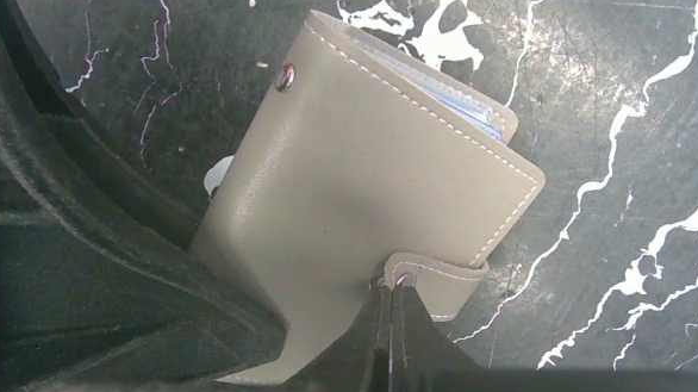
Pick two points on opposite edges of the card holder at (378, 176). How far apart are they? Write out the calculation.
Real size ≈ 8.0 cm
Opposite edges: (229, 170), (468, 296)
Size in the image = sqrt((468 - 229)^2 + (296 - 170)^2) = 270 px
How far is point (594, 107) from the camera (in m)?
0.153
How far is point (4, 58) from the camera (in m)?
0.071
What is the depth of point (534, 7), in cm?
14.5
